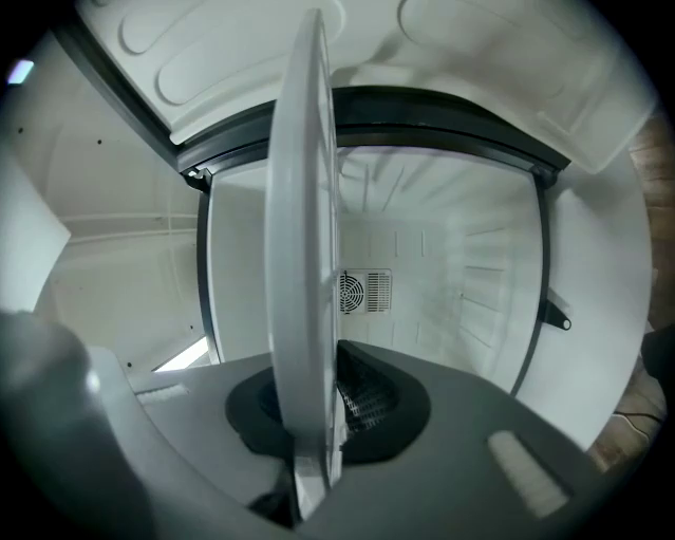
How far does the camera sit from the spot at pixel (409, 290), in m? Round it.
Around 0.35 metres.
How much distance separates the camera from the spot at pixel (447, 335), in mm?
Around 341 millimetres.
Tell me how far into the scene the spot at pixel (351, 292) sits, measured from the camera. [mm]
Around 359 millimetres.
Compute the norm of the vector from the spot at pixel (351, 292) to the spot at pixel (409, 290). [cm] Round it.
Around 13 centimetres.
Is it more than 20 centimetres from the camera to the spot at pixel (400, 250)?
Yes.
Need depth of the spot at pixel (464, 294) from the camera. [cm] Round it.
Around 31 centimetres.
